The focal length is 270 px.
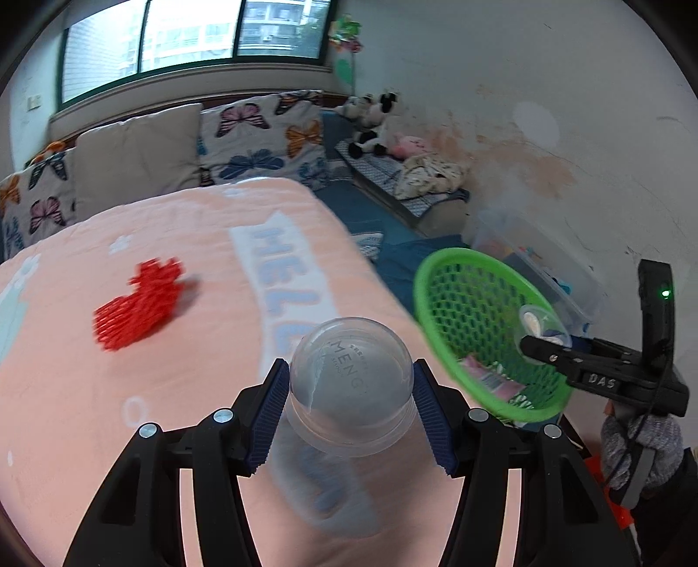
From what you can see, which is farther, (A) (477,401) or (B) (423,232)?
(B) (423,232)

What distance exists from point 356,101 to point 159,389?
4.661 feet

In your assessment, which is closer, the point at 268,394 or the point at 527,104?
the point at 268,394

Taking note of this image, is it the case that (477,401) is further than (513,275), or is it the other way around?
(513,275)

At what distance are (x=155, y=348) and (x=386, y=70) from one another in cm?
155.2

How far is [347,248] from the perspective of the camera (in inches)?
13.85

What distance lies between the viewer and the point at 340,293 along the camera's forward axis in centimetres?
29.2

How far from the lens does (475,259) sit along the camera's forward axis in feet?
1.262

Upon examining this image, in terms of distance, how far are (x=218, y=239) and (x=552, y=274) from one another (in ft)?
3.188

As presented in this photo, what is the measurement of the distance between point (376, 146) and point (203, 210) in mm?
965

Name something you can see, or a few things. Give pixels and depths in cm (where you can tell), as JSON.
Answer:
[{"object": "pink blanket", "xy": [130, 392], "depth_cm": 16.5}, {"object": "clear plastic cup", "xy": [351, 384]}, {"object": "basket", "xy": [436, 279]}, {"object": "beige cushion", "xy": [135, 157]}]

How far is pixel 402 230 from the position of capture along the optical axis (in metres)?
1.020

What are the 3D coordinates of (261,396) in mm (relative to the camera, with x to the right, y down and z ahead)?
(-31, 36, 89)

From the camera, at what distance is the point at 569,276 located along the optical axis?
2.218 feet

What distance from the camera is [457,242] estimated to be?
1.021 m

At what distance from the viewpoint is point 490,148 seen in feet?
2.678

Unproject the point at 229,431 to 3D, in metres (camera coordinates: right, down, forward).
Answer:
(-0.036, 0.041, 0.069)

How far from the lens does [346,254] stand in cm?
34.2
